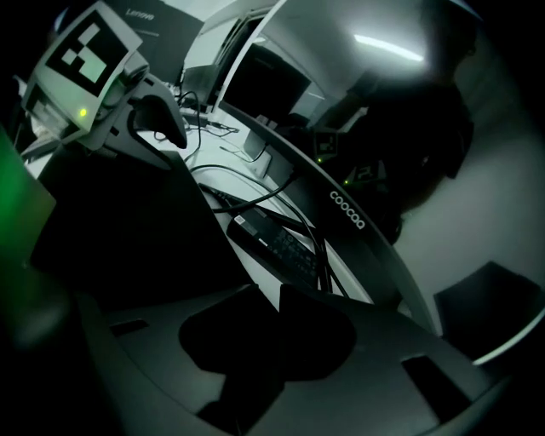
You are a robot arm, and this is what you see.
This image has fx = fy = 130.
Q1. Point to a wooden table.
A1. Not in frame

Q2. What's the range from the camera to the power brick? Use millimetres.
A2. Roughly 157 mm

